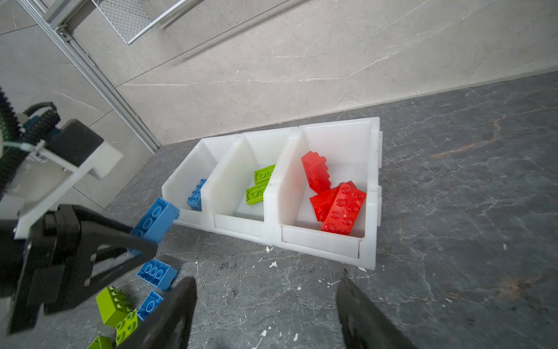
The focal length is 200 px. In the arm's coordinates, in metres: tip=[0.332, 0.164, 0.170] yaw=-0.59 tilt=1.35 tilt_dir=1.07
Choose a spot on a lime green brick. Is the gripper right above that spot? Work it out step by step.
Lime green brick: at (113, 303)
Spot straight below the gripper: below the picture
Offset right in the picture ≈ -0.298 m
Offset up in the picture ≈ 0.069 m
Picture right, in the arm's axes = (cos(yaw), sin(yaw)) = (cos(-0.59), sin(-0.59)) = (0.831, -0.556)
Picture up, in the arm's axes = (-sin(yaw), cos(yaw)) = (0.556, 0.831)
Move = offset right × picture right + offset up × picture up = -0.298 × (0.831, -0.556) + 0.069 × (0.556, 0.831) = (-0.209, 0.223) m
New position = tip + move = (0.332, 0.164) + (-0.209, 0.223) = (0.123, 0.387) m
Length of the move = √((-0.209)² + 0.223²) = 0.306 m
Lined up (within 0.02 m)? 0.306 ≥ 0.02, so no
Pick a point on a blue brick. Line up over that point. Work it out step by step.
Blue brick: at (157, 273)
Spot straight below the gripper: below the picture
Offset right in the picture ≈ -0.239 m
Offset up in the picture ≈ 0.106 m
Picture right, in the arm's axes = (cos(yaw), sin(yaw)) = (cos(-0.59), sin(-0.59)) = (0.831, -0.556)
Picture up, in the arm's axes = (-sin(yaw), cos(yaw)) = (0.556, 0.831)
Move = offset right × picture right + offset up × picture up = -0.239 × (0.831, -0.556) + 0.106 × (0.556, 0.831) = (-0.140, 0.221) m
New position = tip + move = (0.332, 0.164) + (-0.140, 0.221) = (0.192, 0.385) m
Length of the move = √((-0.140)² + 0.221²) = 0.262 m
Already lined up (within 0.02 m)? 0.262 ≥ 0.02, so no
